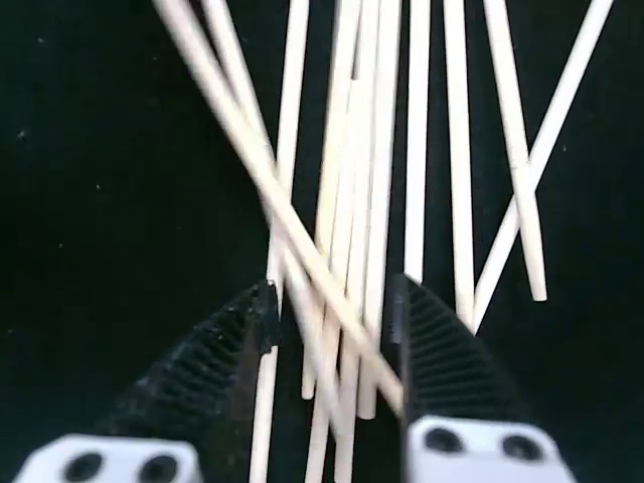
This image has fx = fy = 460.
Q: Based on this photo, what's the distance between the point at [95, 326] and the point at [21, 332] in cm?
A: 2.3
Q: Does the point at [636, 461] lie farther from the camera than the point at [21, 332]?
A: Yes.
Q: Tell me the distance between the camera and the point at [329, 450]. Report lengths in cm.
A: 15.8
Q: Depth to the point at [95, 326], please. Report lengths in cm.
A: 14.6
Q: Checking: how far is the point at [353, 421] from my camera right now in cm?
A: 15.3
